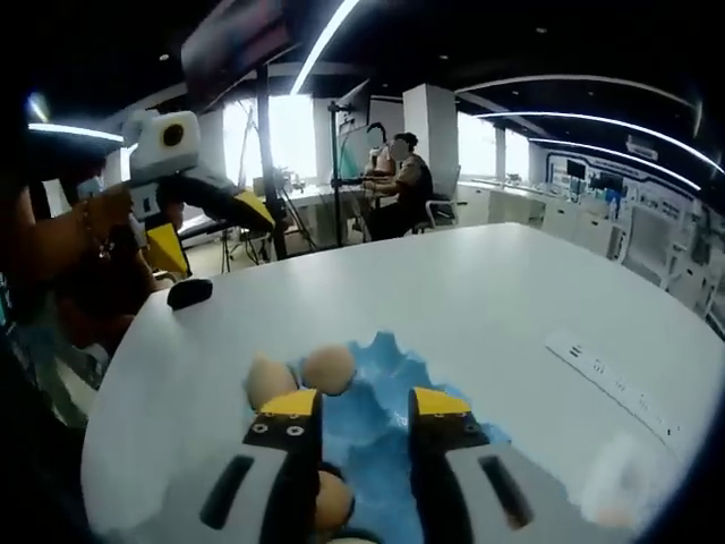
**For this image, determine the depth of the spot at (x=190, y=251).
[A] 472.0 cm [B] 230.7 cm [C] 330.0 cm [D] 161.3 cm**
C

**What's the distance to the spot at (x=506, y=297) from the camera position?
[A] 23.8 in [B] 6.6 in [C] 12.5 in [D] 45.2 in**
C

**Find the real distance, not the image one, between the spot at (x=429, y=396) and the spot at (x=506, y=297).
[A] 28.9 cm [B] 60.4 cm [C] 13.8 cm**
A

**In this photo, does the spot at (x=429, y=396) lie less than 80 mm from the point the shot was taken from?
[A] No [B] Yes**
A

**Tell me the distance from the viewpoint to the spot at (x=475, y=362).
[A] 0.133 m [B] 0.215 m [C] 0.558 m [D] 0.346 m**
B

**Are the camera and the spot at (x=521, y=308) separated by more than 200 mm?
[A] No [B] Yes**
B

